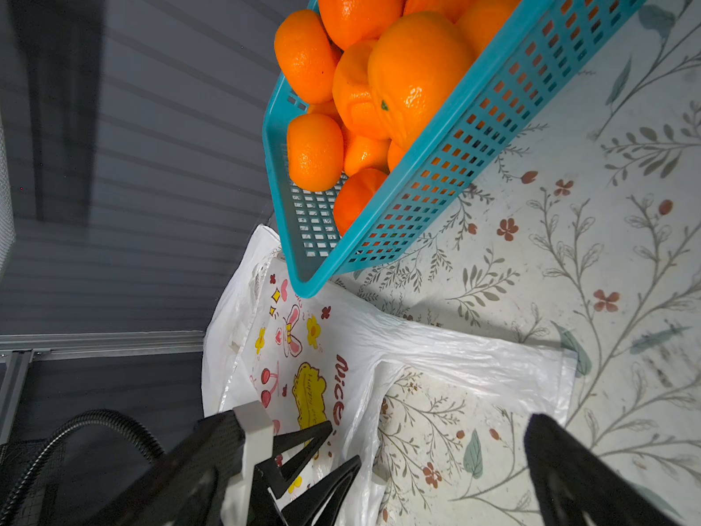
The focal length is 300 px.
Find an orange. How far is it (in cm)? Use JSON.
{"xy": [306, 54], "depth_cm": 27.8}
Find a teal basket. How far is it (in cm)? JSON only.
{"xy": [551, 36], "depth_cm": 16.3}
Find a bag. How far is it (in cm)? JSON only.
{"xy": [315, 357], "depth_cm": 35.0}
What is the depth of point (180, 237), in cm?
62.2
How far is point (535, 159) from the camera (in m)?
0.221
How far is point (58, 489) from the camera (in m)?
0.641
